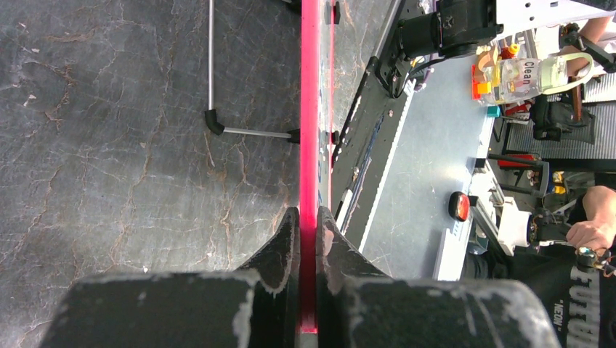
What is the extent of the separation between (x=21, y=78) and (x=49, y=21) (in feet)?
0.145

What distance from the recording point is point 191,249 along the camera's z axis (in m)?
0.293

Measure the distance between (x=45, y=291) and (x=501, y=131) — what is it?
4346mm

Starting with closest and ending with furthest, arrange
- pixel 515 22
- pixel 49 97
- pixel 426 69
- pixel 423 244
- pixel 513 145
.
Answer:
pixel 49 97
pixel 515 22
pixel 426 69
pixel 423 244
pixel 513 145

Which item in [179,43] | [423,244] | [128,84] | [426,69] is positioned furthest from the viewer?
[423,244]

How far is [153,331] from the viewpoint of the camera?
3.2 cm

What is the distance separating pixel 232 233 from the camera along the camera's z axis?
32.4cm

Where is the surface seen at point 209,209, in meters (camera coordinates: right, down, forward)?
(-0.100, 0.034, 0.305)

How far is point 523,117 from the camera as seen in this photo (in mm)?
3495

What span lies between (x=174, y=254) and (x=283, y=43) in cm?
25.5

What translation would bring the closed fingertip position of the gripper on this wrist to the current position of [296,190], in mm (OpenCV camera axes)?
(-19, 0, 237)

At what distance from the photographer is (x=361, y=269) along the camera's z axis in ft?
0.260

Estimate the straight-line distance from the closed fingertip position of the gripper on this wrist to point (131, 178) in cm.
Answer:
18.0

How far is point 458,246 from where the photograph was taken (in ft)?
2.410

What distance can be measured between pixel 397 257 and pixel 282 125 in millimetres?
345

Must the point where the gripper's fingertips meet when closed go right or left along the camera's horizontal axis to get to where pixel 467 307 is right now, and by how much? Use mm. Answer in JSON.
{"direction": "right", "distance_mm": 18}

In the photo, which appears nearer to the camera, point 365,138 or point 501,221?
point 365,138

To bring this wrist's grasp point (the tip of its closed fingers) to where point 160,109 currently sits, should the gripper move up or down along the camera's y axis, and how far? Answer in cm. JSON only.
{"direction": "up", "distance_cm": 7.5}

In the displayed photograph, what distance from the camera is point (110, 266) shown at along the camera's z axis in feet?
0.807

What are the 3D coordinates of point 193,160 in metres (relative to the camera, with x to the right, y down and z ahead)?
(-0.110, -0.013, 0.291)

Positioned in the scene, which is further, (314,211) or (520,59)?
(520,59)

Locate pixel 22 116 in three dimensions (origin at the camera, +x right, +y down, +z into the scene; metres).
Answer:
(-0.192, -0.039, 0.206)

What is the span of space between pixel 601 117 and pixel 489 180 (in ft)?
10.998

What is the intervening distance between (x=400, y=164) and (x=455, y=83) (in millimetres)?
308

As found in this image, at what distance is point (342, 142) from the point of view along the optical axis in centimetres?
44.6

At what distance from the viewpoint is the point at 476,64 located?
80.7 centimetres

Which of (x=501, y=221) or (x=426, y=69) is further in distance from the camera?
(x=501, y=221)
